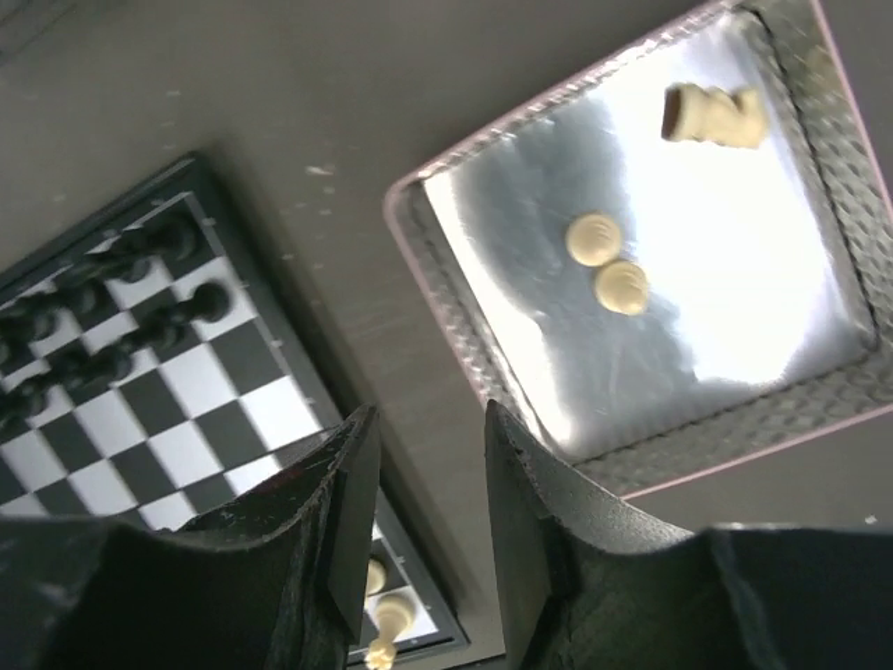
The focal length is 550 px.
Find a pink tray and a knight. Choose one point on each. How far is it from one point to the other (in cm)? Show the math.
Pink tray: pixel (726, 440), depth: about 25.2 cm
Knight: pixel (713, 116), depth: about 22.2 cm
Offset across the image: about 13.9 cm
Depth offset = 25.2 - 22.2 = 3.0 cm
Distance = sqrt(offset across the image^2 + depth offset^2) = sqrt(13.9^2 + 3.0^2) = 14.2 cm
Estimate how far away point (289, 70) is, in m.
0.267
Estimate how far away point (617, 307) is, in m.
0.257
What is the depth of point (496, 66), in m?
0.250
